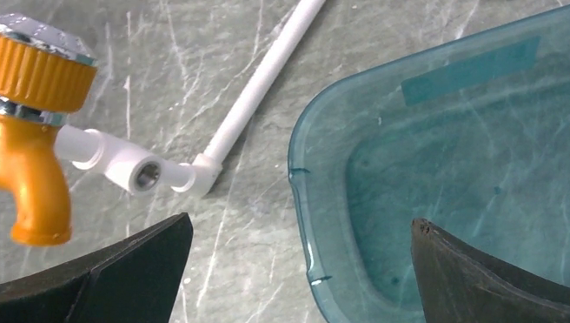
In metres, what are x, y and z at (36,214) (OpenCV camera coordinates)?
(-0.097, 0.021, 0.153)

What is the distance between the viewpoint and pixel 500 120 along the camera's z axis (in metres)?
0.374

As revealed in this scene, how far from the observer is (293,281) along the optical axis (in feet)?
1.328

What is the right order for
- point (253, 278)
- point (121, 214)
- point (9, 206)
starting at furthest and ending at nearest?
point (9, 206), point (121, 214), point (253, 278)

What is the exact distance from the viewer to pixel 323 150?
42.9 cm

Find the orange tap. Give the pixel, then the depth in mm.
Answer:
(19, 134), 155 mm

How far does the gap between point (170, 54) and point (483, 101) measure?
413mm

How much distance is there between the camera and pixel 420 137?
398mm

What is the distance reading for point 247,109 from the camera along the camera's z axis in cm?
45.3

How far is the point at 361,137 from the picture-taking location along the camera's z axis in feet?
1.378

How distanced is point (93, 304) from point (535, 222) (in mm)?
380

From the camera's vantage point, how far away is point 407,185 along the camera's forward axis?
389 mm

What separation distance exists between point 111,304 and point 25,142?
0.317ft

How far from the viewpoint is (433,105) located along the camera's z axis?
15.31 inches

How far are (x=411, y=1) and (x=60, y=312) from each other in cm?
46.9

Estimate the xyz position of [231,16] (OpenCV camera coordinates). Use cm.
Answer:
(-7.2, -19.8, 52.8)

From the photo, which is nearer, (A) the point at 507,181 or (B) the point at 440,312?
(B) the point at 440,312

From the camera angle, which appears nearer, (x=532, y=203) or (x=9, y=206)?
(x=532, y=203)
